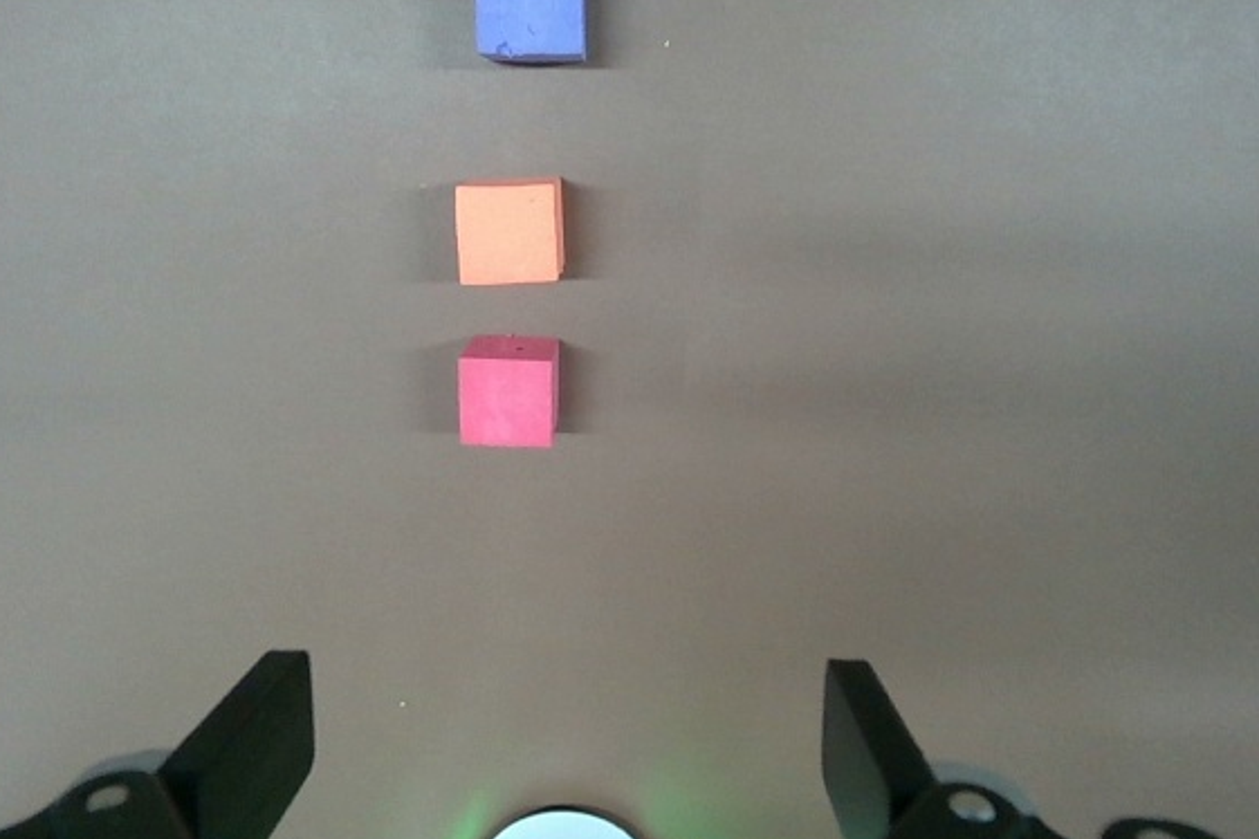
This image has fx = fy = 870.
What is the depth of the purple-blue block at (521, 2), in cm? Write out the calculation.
True size ≈ 6.1 cm
Edge pixels: (477, 4), (585, 1)
Apparent size = √((585 − 477)² + (4 − 1)²) = 108 px
Depth = focal length × true size / apparent size = 870 × 6.1 / 108 = 49.1 cm
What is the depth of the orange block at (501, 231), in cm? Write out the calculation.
True size ≈ 6.4 cm
Edge pixels: (456, 234), (562, 229)
Apparent size = √((562 − 456)² + (234 − 229)²) = 106 px
Depth = focal length × true size / apparent size = 870 × 6.4 / 106 = 52.5 cm
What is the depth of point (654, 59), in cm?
55.7
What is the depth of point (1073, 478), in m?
0.638
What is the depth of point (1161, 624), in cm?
67.1
